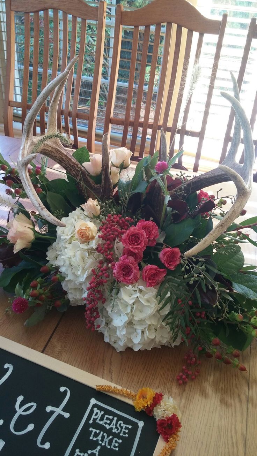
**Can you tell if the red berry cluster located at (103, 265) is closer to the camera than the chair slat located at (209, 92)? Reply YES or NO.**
YES.

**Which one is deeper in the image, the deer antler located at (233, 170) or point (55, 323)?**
Point (55, 323).

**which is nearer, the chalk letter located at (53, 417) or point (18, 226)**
The chalk letter located at (53, 417).

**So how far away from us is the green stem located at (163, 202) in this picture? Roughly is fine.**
757 millimeters.

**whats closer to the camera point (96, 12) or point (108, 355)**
Point (108, 355).

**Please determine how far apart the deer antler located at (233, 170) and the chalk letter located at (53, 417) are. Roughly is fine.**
447 millimeters.

